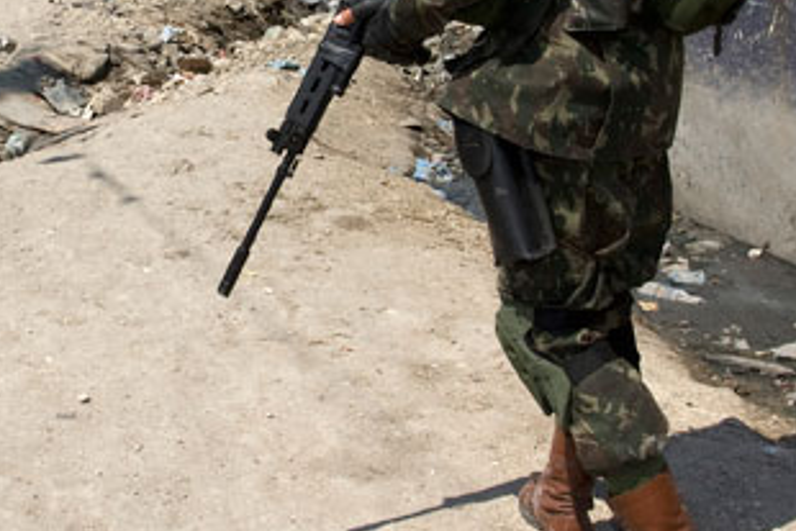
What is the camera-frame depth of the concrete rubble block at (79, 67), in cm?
765.6
